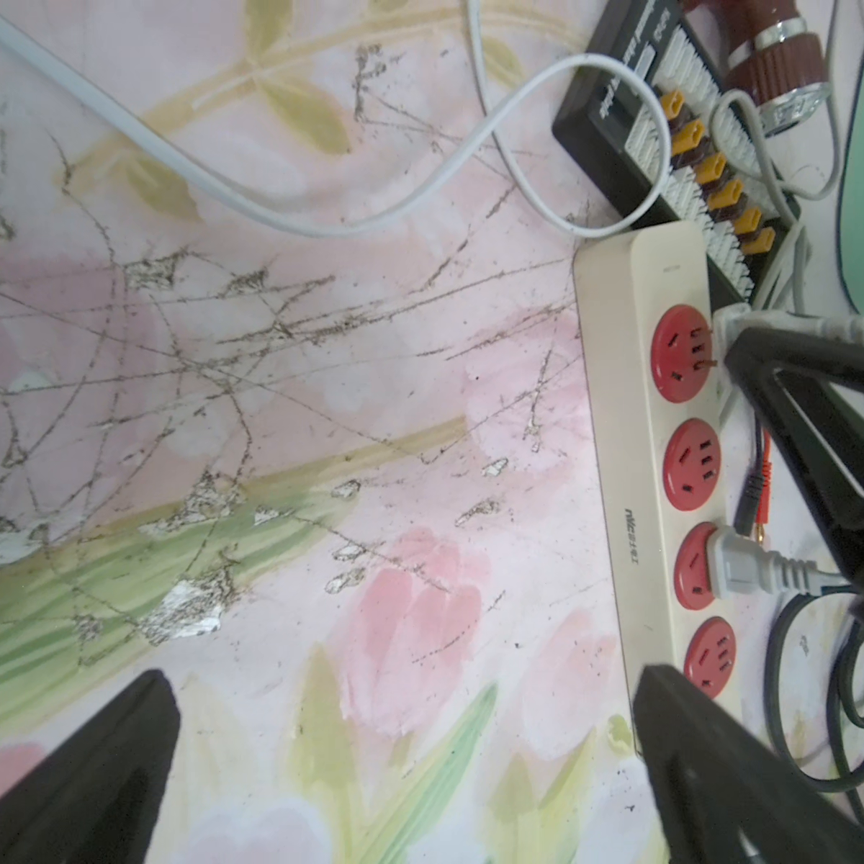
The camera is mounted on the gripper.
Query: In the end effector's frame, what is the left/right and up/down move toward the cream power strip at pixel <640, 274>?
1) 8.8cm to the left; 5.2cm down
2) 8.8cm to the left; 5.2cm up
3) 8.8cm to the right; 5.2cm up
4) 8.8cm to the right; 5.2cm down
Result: 3
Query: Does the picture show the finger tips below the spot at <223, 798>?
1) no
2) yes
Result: 1
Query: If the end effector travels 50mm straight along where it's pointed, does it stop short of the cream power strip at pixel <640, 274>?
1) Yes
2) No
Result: 1
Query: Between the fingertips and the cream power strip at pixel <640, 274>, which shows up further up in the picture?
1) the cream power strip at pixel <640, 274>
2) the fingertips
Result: 1
